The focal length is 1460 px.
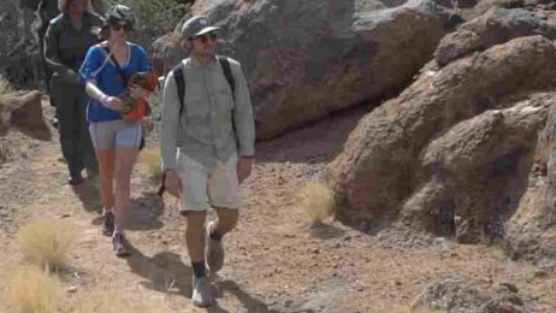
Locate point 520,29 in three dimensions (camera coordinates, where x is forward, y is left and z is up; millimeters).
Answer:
(12439, -2054, 1079)

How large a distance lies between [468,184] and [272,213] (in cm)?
192

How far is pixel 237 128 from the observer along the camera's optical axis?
30.3ft

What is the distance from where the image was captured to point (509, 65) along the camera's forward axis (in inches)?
445

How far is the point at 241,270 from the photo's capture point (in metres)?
10.3

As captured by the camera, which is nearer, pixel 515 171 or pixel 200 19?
pixel 200 19

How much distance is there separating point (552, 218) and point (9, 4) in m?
9.82

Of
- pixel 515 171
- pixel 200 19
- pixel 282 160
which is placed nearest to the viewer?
pixel 200 19

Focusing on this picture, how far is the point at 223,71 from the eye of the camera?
9.20 metres

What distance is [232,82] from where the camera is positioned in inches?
362

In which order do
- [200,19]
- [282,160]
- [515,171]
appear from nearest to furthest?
[200,19]
[515,171]
[282,160]

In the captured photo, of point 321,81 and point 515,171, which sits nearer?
point 515,171

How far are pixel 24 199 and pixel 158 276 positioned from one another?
8.93 ft

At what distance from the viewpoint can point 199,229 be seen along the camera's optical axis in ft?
30.4

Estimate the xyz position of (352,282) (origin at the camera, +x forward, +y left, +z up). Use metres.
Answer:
(9.91, -0.50, -0.85)

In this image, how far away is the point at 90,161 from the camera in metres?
12.9

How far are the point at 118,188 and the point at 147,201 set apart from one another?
2028 millimetres

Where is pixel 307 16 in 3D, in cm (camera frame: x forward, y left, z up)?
(1343, -27, 129)

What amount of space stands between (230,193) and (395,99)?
9.70 ft

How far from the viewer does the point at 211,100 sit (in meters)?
9.12

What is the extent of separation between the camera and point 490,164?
1067 cm

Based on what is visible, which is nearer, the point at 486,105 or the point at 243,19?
the point at 486,105

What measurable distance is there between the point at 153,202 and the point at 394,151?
2.25m
